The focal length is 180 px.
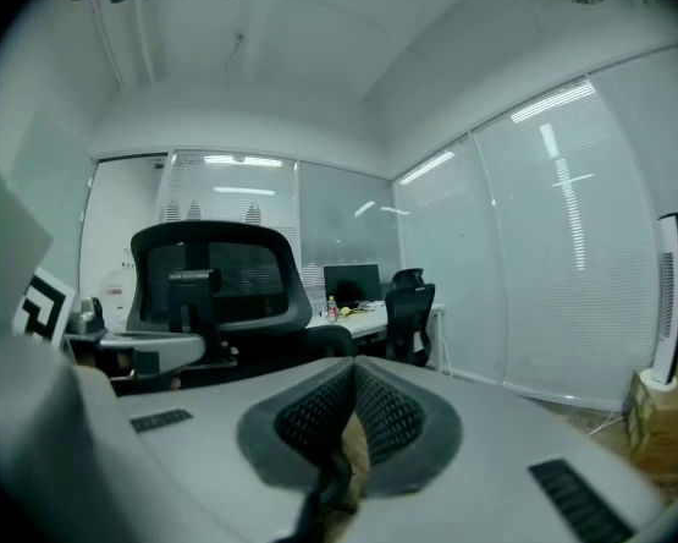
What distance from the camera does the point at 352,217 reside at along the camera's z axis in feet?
6.674

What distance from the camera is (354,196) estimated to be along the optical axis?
206.9 cm

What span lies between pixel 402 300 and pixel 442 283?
29.02 inches

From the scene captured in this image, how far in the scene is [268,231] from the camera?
11.52 inches

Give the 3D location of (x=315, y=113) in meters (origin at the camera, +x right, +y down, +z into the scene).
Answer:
(-0.327, -2.004, 1.905)

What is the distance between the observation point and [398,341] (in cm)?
134.4

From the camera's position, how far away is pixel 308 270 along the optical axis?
5.855 ft

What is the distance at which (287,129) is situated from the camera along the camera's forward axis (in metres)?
1.757

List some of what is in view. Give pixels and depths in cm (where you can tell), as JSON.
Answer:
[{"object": "white tower fan", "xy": [668, 311]}, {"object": "chair", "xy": [213, 284], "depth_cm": 23.1}]

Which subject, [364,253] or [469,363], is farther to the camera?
[364,253]

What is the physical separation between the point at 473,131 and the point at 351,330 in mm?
2073

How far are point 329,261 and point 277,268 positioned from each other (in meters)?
1.574

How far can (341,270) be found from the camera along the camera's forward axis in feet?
5.732

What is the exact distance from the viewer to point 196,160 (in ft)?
4.555

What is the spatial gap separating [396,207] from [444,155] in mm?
871

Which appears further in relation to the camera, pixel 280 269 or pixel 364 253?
pixel 364 253

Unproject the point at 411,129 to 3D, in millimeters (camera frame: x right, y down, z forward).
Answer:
(883, -1796, 1861)

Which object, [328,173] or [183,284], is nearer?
[183,284]
